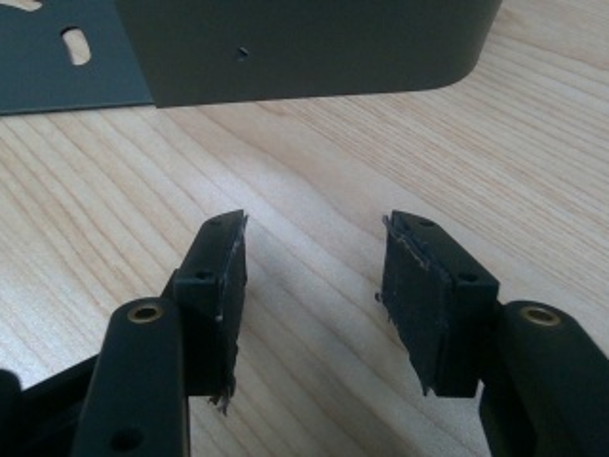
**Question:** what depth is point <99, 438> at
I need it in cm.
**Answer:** Depth: 4.4 centimeters.

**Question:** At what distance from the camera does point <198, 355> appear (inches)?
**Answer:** I'd estimate 2.8 inches.

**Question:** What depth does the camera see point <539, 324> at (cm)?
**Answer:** 6.4 centimeters, roughly.

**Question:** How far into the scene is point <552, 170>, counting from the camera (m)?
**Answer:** Looks like 0.132 meters.

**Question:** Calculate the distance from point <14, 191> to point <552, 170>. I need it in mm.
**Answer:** About 169 millimeters, straight-line.

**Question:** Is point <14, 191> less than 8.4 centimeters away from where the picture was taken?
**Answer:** no

